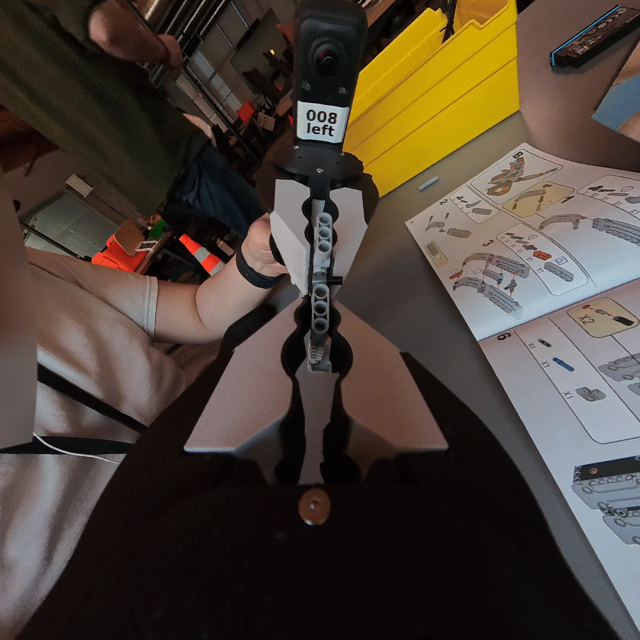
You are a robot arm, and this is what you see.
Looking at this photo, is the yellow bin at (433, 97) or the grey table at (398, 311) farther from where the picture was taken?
The yellow bin.

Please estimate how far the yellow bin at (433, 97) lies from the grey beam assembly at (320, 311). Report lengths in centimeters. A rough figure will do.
I'd say 30 cm.

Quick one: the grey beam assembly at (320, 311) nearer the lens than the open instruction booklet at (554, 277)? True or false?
true

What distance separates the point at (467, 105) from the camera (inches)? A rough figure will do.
Maybe 11 in.

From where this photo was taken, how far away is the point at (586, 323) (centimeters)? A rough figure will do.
I'd say 14 cm.

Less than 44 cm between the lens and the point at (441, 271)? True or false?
true

